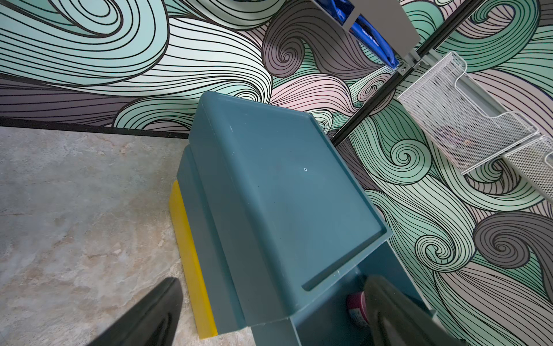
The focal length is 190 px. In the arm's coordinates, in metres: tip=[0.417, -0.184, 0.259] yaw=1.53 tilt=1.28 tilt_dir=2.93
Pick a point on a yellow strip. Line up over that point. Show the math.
Yellow strip: pixel (206, 327)
Spot straight below the gripper: (178, 341)
Error right in the image: about 0.022 m
Error up in the image: about 0.011 m
Image right, in the arm's axes = (cos(yaw), sin(yaw)) = (cos(1.53), sin(1.53)) = (0.041, 0.999)
Image up, in the arm's axes = (-sin(yaw), cos(yaw)) = (-0.999, 0.041)
Move = error right * image right + error up * image up = 0.022 * (0.041, 0.999) + 0.011 * (-0.999, 0.041) = (-0.010, 0.022) m
Target = tip + move = (0.417, -0.184) + (-0.010, 0.022) = (0.407, -0.162) m
Length of the move = sqrt((-0.010)^2 + 0.022^2) = 0.024 m
Lined up before the move (within 0.02 m)? 0.024 >= 0.02, so no
